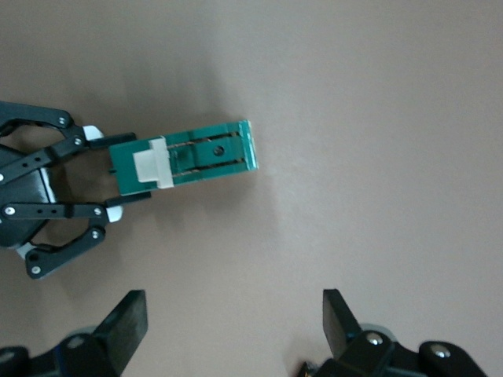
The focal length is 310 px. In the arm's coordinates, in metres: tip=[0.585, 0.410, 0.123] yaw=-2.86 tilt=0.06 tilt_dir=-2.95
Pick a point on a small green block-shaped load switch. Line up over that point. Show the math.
Small green block-shaped load switch: at (165, 161)
Where the gripper would land: (233, 234)
Error right in the image ≈ -0.049 m
Error up in the image ≈ 0.074 m
Image right, in the arm's axes = (cos(yaw), sin(yaw)) = (cos(-2.86), sin(-2.86)) = (-0.961, -0.278)
Image up, in the arm's axes = (-sin(yaw), cos(yaw)) = (0.278, -0.961)
Move = error right × image right + error up × image up = -0.049 × (-0.961, -0.278) + 0.074 × (0.278, -0.961) = (0.068, -0.057) m
New position = tip + move = (0.585, 0.410) + (0.068, -0.057) = (0.653, 0.353) m
Length of the move = √(0.068² + (-0.057)²) = 0.089 m
Lined up already (within 0.02 m)? 0.089 ≥ 0.02, so no
